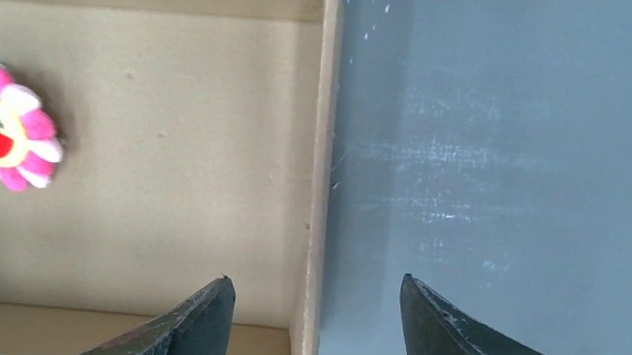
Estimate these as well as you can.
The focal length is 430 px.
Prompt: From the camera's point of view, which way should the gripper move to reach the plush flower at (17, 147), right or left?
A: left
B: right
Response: A

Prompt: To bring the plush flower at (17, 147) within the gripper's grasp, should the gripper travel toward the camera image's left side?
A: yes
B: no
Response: A

